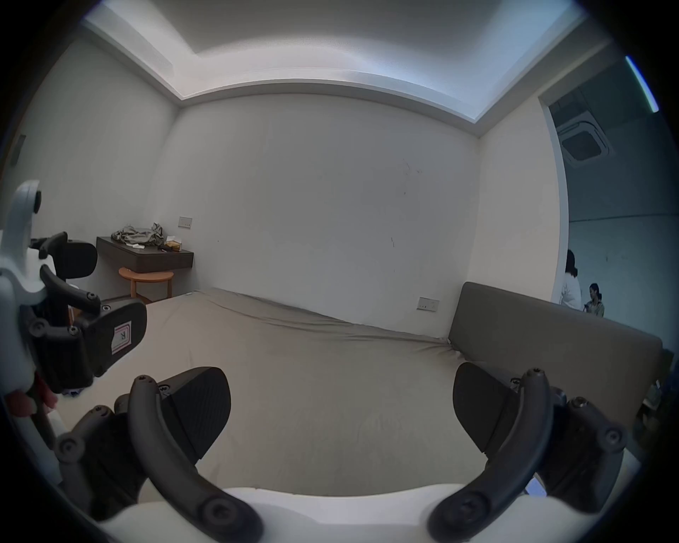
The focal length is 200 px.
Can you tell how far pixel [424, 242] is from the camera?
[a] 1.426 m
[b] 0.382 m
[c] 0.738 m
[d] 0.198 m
a
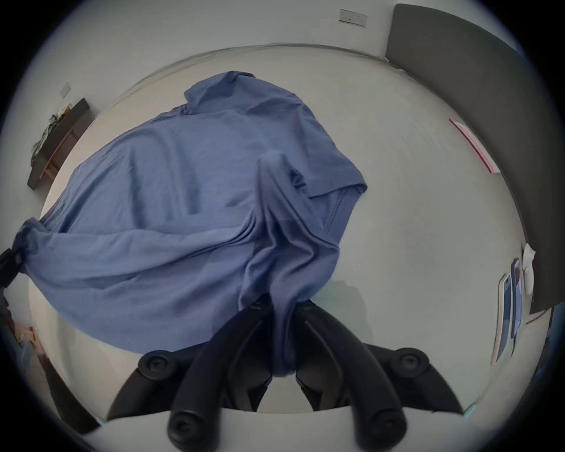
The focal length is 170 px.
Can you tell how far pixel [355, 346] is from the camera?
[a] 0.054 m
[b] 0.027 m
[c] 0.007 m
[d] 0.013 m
a
